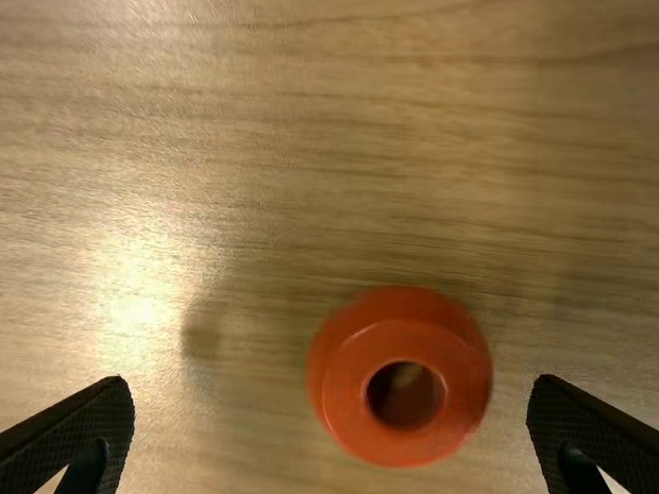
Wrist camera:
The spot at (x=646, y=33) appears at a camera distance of 9.2 centimeters.
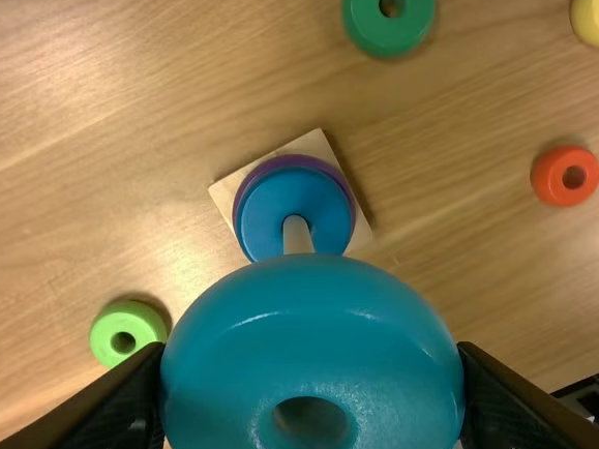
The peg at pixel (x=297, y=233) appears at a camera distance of 19.5 centimeters.
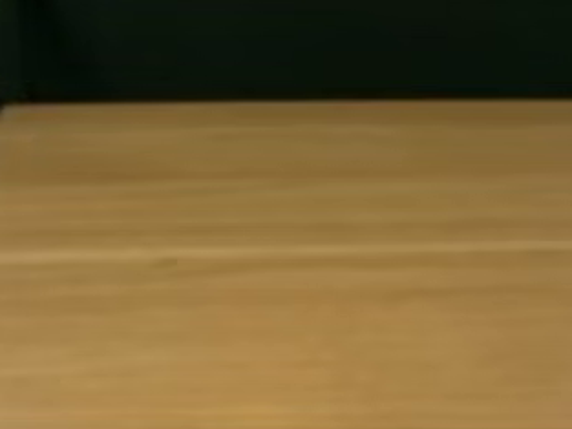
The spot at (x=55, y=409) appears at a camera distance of 31.0 centimeters.
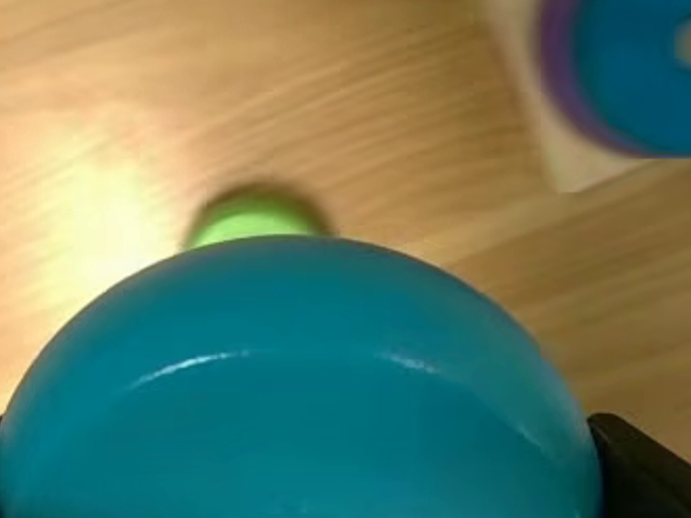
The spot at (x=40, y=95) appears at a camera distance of 27.2 centimeters.
